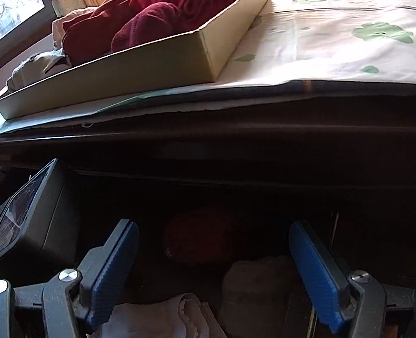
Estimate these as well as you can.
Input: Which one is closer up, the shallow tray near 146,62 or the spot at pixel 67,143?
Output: The shallow tray near 146,62, it seems.
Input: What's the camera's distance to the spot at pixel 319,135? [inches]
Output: 3.8 inches.
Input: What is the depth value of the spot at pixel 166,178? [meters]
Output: Around 0.152 meters.
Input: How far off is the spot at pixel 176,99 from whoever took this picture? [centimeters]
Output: About 12.3 centimeters from the camera.
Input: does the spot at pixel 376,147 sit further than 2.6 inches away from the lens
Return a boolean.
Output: True
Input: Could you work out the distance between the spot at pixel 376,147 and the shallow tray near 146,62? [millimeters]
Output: roughly 125 millimeters
